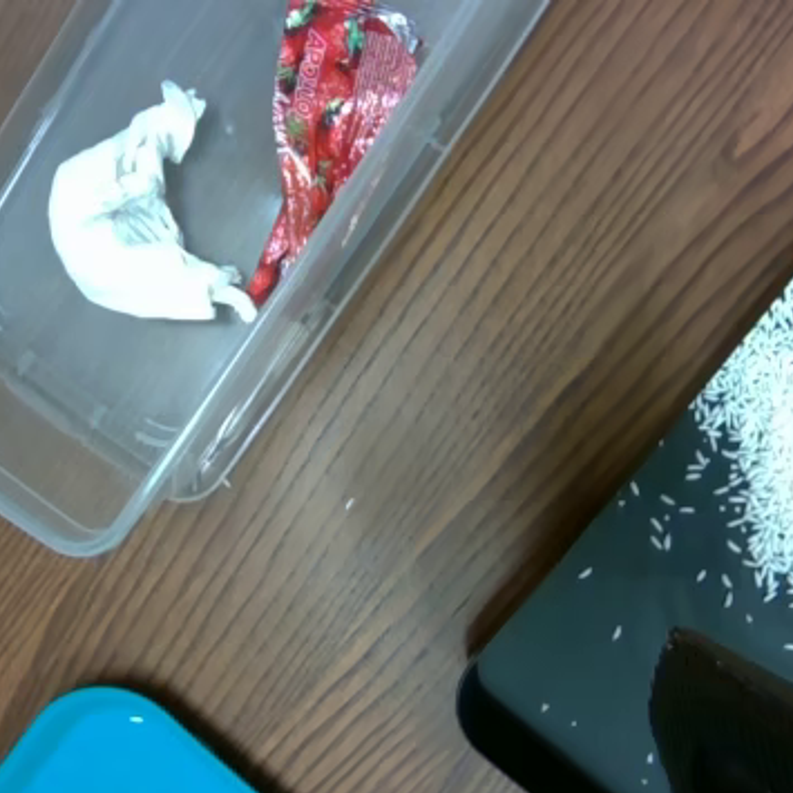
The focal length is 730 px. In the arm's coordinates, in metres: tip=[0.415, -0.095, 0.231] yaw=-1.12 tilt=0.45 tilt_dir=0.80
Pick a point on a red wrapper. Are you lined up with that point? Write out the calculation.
Red wrapper: at (349, 41)
Spot straight below the gripper: (390, 472)
Gap right in the image ≈ -0.014 m
Gap up in the image ≈ 0.177 m
Image right, in the arm's axes = (cos(yaw), sin(yaw)) = (cos(-1.12), sin(-1.12)) = (0.436, -0.900)
Image up, in the arm's axes = (-sin(yaw), cos(yaw)) = (0.900, 0.436)
Move = gap right × image right + gap up × image up = -0.014 × (0.436, -0.900) + 0.177 × (0.900, 0.436) = (0.153, 0.090) m
Goal = tip + move = (0.415, -0.095) + (0.153, 0.090) = (0.568, -0.005) m
Distance to move = √(0.153² + 0.090²) = 0.178 m
Lined up (within 0.02 m)? 0.178 ≥ 0.02, so no
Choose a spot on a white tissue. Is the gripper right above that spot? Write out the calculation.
White tissue: at (141, 278)
Spot straight below the gripper: (390, 472)
Gap right in the image ≈ -0.104 m
Gap up in the image ≈ 0.085 m
Image right, in the arm's axes = (cos(yaw), sin(yaw)) = (cos(-1.12), sin(-1.12)) = (0.436, -0.900)
Image up, in the arm's axes = (-sin(yaw), cos(yaw)) = (0.900, 0.436)
Move = gap right × image right + gap up × image up = -0.104 × (0.436, -0.900) + 0.085 × (0.900, 0.436) = (0.031, 0.131) m
Goal = tip + move = (0.415, -0.095) + (0.031, 0.131) = (0.446, 0.036) m
Distance to move = √(0.031² + 0.131²) = 0.135 m
Lined up (within 0.02 m)? 0.135 ≥ 0.02, so no
